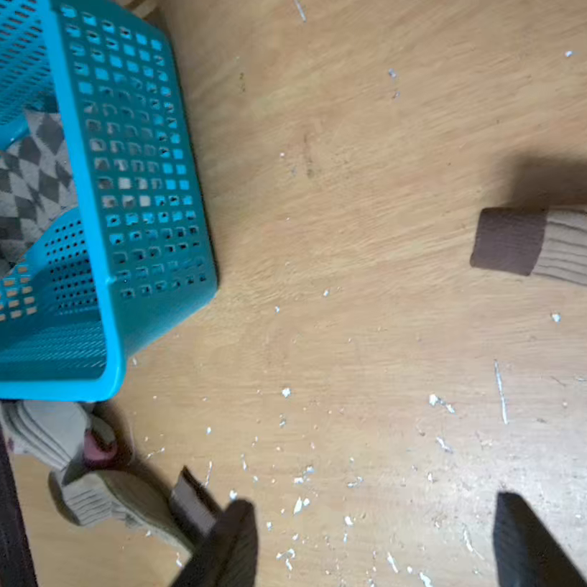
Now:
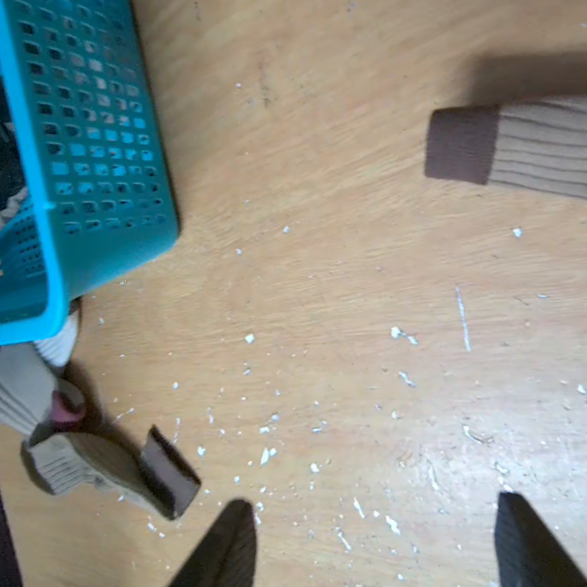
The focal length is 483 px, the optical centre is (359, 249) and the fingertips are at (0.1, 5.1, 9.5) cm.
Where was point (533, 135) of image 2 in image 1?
[578, 240]
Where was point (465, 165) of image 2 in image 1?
[511, 261]
